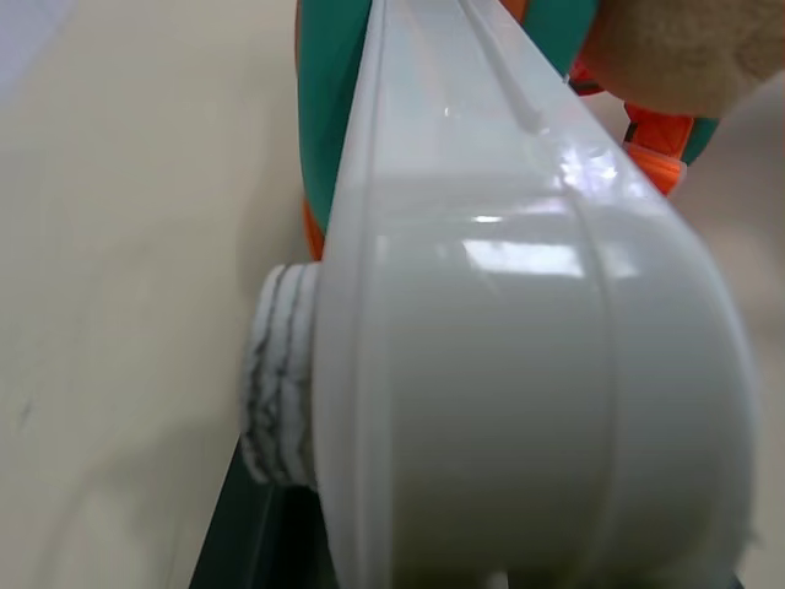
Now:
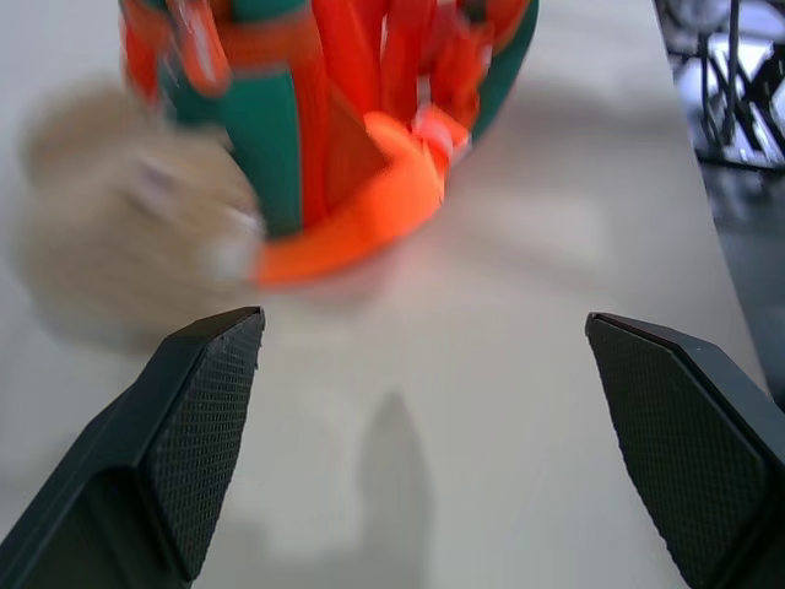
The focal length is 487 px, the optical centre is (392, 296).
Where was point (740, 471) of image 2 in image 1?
on the gripper
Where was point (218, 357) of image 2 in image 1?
on the gripper
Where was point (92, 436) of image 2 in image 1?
on the gripper
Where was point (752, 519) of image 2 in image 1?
on the gripper
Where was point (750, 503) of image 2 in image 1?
on the gripper
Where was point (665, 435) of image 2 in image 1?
on the gripper
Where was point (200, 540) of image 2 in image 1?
on the gripper
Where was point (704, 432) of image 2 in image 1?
on the gripper
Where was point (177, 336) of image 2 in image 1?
on the gripper
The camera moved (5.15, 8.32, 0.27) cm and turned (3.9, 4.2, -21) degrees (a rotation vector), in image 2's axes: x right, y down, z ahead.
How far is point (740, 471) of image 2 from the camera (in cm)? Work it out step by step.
Match in image 1: it moves with the camera, so can't triangulate
Depth by eye ≈ 6.1 cm
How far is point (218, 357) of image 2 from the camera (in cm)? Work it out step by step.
Match in image 1: it moves with the camera, so can't triangulate
Depth by eye ≈ 7.8 cm
